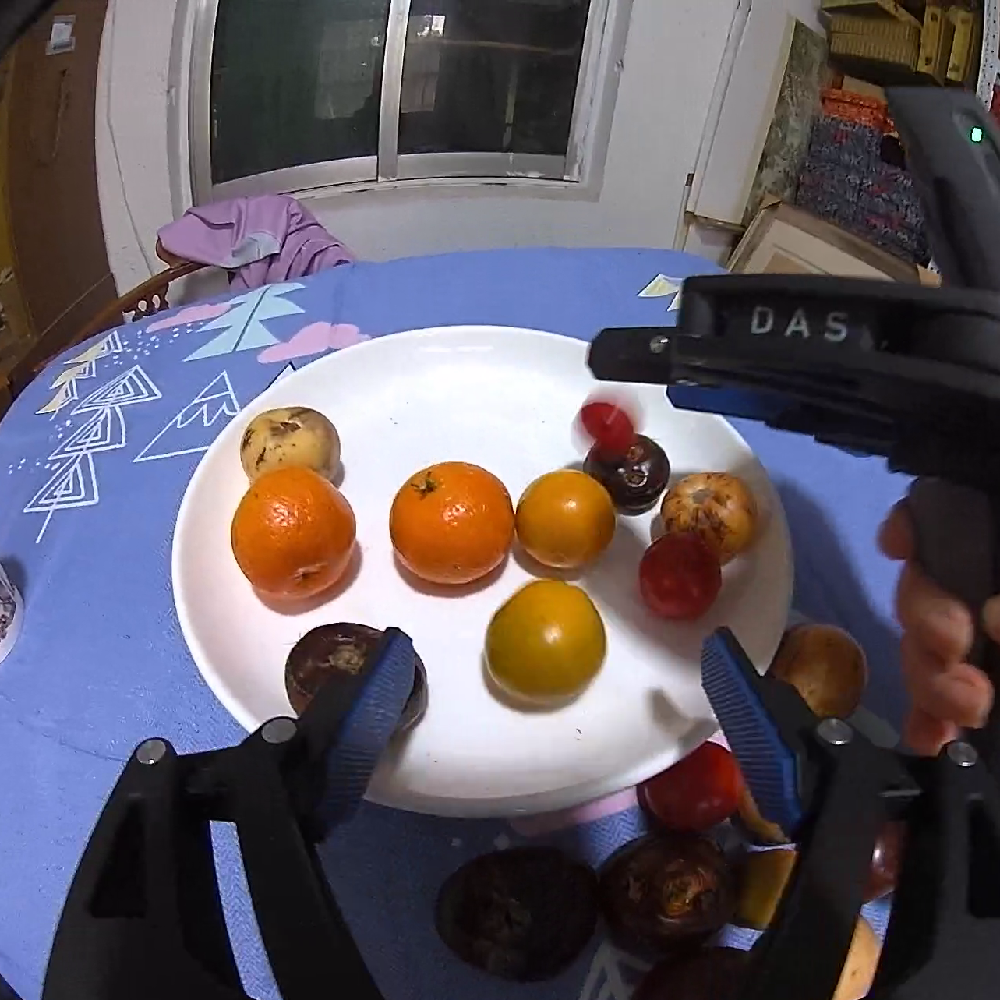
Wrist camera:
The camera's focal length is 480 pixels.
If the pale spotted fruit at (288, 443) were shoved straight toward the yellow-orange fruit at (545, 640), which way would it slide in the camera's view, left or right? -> right
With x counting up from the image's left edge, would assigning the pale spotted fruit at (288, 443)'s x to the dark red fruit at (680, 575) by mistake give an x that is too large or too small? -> too small
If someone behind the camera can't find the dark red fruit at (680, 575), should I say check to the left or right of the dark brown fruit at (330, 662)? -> right
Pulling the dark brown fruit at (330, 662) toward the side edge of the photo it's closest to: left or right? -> left
